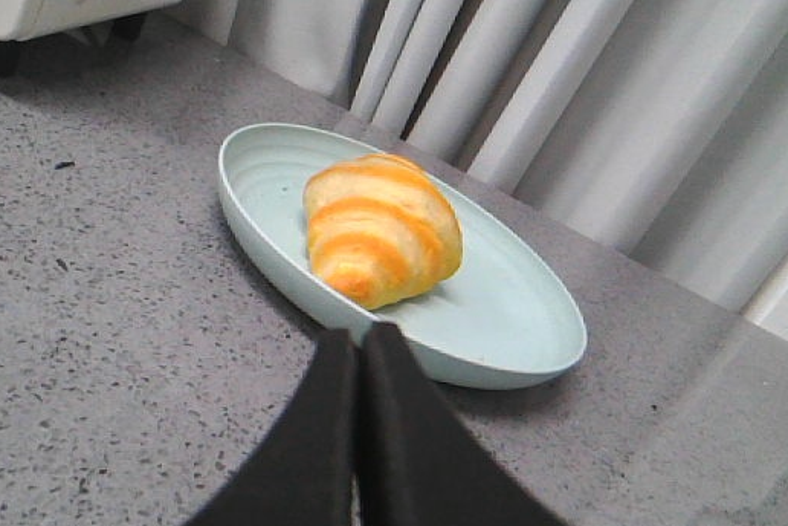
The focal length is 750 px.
> Not the length, the width: how wide is the bread in millimetres? Tell me briefly.
Measured across, the bread comes to 77 millimeters.
> checking depth order, the bread or the pale blue oval plate nearer the camera? Use a full sentence.
In this photo, of the bread and the pale blue oval plate, the one closer to the camera is the bread.
